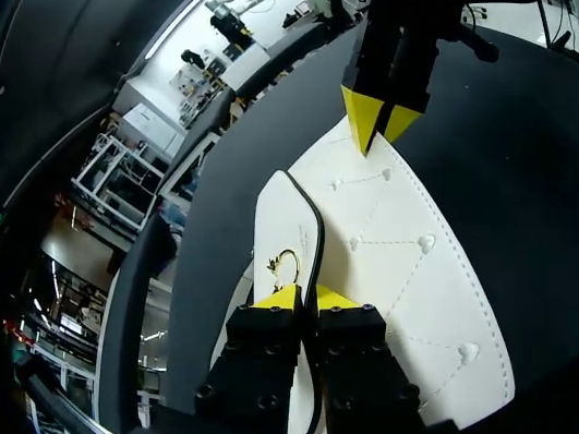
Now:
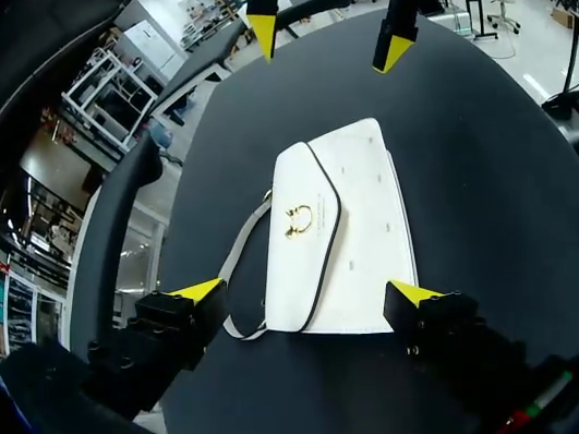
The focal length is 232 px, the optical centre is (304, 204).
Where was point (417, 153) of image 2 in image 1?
[430, 144]
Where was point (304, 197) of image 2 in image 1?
[286, 239]
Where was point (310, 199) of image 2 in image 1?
[292, 238]
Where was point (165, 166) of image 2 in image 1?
[177, 242]
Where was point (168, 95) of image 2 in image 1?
[173, 171]
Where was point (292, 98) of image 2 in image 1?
[278, 138]
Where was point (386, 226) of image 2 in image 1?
[419, 243]
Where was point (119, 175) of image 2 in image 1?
[134, 251]
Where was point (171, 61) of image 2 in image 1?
[174, 141]
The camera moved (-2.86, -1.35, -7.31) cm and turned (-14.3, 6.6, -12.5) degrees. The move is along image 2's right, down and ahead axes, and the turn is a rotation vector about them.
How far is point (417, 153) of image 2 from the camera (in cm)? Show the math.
In image 1: (430, 144)
Lens distortion: too large to triangulate
Estimated depth ≈ 25.0 cm
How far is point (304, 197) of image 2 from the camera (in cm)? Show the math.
In image 1: (286, 239)
Lens distortion: small
Corrected for the turn = (286, 239) rotated by (14.3, -6.6, 12.5) degrees = (258, 173)
Shift in x = 258 - 304 = -46 px
Pixels from centre = 258 - 304 = -46 px
Depth = (focal length · move right - pixels from centre · move ahead) / shift = (232 · (-2.86) - (-46) · (-7.31)) / (-46) = (-663.52 - 336.26) / (-46) = -999.78 / (-46) = 21.7 cm
